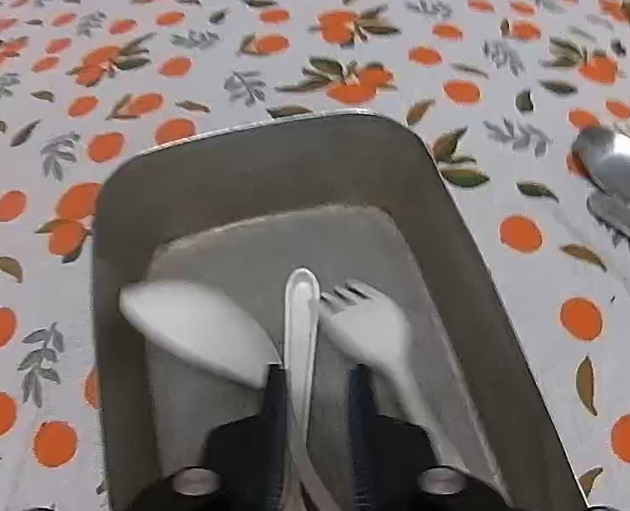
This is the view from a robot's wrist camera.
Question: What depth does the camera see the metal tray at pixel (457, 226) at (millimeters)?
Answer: 172 mm

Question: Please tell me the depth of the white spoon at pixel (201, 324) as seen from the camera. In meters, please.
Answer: 0.172 m

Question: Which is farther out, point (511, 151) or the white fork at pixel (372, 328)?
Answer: Point (511, 151)

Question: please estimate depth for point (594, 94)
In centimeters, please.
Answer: 29.1 cm

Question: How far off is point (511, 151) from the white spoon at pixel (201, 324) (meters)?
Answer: 0.185 m

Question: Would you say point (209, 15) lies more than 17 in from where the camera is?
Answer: Nope

